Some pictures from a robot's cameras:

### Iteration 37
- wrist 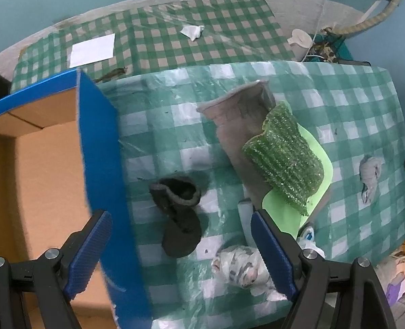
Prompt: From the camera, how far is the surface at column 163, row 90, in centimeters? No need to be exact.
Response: Approximately 26cm

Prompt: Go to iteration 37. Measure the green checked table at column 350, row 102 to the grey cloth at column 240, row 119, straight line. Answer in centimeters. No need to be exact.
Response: Approximately 25cm

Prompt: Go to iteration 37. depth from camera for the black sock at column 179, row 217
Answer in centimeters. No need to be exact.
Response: Approximately 22cm


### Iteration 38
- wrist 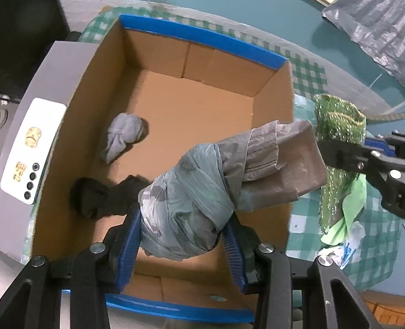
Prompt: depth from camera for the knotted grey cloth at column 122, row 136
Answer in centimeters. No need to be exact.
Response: Approximately 24cm

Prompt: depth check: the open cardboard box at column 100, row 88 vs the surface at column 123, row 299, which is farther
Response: The open cardboard box at column 100, row 88

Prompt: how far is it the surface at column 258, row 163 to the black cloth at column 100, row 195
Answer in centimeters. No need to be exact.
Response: Approximately 19cm

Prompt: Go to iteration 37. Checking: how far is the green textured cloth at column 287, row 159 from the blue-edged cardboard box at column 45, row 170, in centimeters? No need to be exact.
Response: Approximately 32cm

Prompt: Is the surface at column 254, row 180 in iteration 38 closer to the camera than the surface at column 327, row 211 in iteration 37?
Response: Yes


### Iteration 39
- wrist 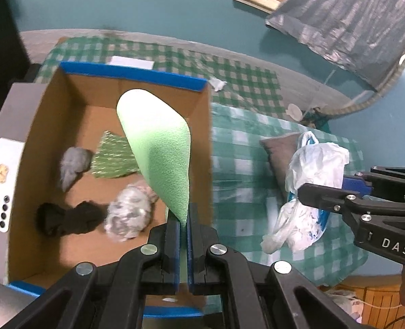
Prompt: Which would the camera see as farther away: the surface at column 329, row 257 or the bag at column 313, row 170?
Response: The surface at column 329, row 257

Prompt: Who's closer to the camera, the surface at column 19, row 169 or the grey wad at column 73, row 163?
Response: The surface at column 19, row 169

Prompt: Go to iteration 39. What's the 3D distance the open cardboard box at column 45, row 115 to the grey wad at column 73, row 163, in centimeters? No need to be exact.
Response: Approximately 8cm


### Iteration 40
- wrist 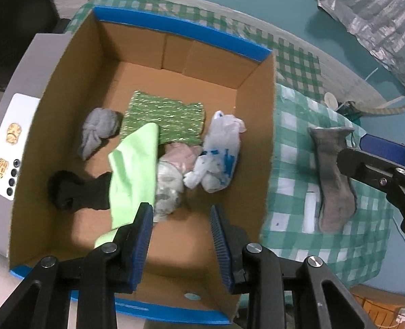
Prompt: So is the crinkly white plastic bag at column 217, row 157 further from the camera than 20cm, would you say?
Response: Yes

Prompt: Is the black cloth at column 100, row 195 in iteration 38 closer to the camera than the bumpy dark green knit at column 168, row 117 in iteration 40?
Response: Yes

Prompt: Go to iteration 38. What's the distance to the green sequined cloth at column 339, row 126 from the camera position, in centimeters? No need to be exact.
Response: Approximately 11cm

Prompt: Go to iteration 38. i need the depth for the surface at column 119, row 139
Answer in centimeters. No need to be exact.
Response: Approximately 24cm

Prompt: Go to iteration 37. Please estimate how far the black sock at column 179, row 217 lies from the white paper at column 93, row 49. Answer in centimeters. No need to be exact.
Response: Approximately 73cm

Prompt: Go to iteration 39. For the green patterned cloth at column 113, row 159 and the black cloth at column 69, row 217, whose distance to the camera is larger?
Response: The green patterned cloth

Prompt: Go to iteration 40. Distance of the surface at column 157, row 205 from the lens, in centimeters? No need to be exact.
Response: Approximately 22cm

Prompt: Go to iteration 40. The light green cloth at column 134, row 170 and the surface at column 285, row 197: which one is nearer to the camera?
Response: The light green cloth at column 134, row 170

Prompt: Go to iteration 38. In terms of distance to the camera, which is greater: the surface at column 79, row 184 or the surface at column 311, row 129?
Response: The surface at column 79, row 184

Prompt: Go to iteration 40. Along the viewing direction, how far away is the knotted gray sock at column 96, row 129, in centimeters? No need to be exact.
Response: Approximately 23cm

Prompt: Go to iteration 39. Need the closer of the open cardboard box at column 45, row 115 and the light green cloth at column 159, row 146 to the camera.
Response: The light green cloth

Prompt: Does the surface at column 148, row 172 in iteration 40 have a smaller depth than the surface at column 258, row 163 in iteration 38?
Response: No

